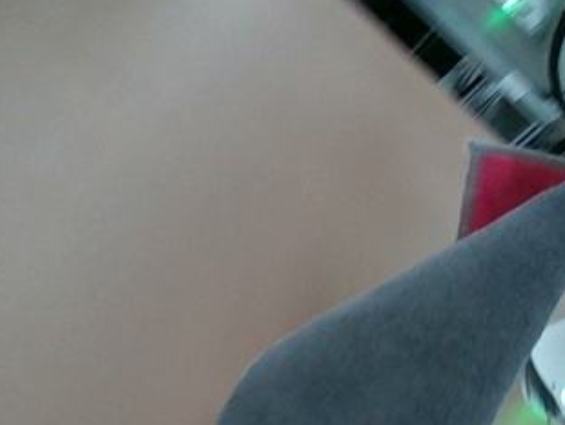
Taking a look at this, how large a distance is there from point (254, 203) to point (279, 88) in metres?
0.291

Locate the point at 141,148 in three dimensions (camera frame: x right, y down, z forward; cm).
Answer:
(-14.3, -6.4, 77.7)

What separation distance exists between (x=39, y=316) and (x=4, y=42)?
32.1 centimetres

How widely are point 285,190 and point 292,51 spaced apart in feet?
1.208

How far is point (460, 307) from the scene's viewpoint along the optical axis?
0.273m

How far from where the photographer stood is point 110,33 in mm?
887

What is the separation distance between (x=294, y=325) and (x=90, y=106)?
0.304 metres

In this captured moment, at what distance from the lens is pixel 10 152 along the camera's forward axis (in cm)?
65.9

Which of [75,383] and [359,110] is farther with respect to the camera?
[359,110]

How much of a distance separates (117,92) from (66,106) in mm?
81

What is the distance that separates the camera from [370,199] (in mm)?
1019

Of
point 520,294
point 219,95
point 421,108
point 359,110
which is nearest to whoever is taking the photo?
point 520,294

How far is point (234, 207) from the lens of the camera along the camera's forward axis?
80.7 cm

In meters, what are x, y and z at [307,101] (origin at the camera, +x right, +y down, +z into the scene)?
(0.041, -0.166, 1.100)

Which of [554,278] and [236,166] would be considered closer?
[554,278]

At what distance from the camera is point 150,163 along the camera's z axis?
2.521 ft

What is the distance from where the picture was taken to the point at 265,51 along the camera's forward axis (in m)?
1.117

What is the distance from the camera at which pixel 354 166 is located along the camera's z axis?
106.0cm

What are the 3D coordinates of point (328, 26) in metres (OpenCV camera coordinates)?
(0.092, -0.347, 1.371)

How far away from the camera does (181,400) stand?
584 millimetres

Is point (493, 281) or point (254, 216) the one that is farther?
point (254, 216)

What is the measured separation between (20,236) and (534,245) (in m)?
0.449

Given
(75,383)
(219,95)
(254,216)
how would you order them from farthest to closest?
(219,95)
(254,216)
(75,383)
